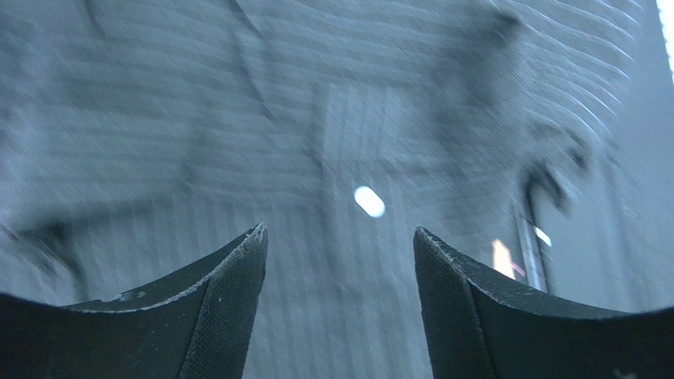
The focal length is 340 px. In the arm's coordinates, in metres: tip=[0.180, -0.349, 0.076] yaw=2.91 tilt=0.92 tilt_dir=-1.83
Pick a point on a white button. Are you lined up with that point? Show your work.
White button: pixel (368, 200)
Where the gripper would land, going straight down: (337, 227)
Error right in the picture ≈ 0.021 m
Error up in the picture ≈ 0.017 m
Picture right, in the arm's axes = (cos(yaw), sin(yaw)) = (cos(2.91), sin(2.91)) = (-0.973, 0.230)
Picture up, in the arm's axes = (-sin(yaw), cos(yaw)) = (-0.230, -0.973)
Move = error right × picture right + error up × picture up = 0.021 × (-0.973, 0.230) + 0.017 × (-0.230, -0.973) = (-0.024, -0.012) m
New position = tip + move = (0.180, -0.349) + (-0.024, -0.012) = (0.156, -0.361) m
Length of the move = √((-0.024)² + (-0.012)²) = 0.027 m
Lined up (within 0.02 m)? 0.027 ≥ 0.02, so no
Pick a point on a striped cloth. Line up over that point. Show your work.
Striped cloth: pixel (207, 116)
Where the gripper would land, going straight down: (337, 227)
Error right in the picture ≈ -0.082 m
Error up in the picture ≈ 0.069 m
Picture right, in the arm's axes = (cos(yaw), sin(yaw)) = (cos(2.91), sin(2.91)) = (-0.973, 0.230)
Picture up, in the arm's axes = (-sin(yaw), cos(yaw)) = (-0.230, -0.973)
Move = error right × picture right + error up × picture up = -0.082 × (-0.973, 0.230) + 0.069 × (-0.230, -0.973) = (0.064, -0.086) m
New position = tip + move = (0.180, -0.349) + (0.064, -0.086) = (0.244, -0.435) m
Length of the move = √(0.064² + (-0.086)²) = 0.107 m
Lined up before the move (within 0.02 m)? 0.107 ≥ 0.02, so no
